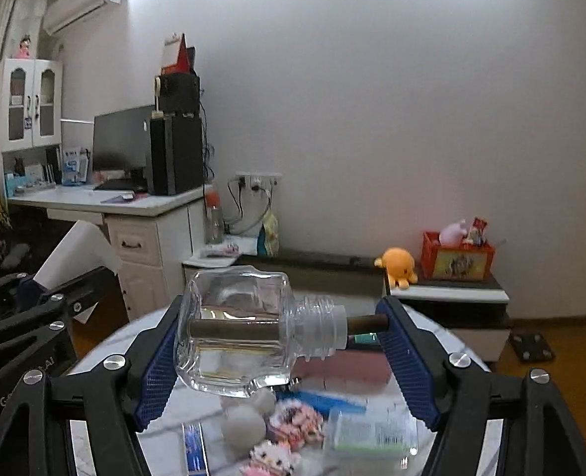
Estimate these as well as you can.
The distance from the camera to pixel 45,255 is 1.41m.
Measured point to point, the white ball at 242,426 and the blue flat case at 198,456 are 0.05m apart.
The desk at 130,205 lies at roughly 1.16m from the camera.
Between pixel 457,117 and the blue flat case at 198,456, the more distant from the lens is pixel 457,117.
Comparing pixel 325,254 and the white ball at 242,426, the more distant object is pixel 325,254.
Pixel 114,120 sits 1.46m from the camera.
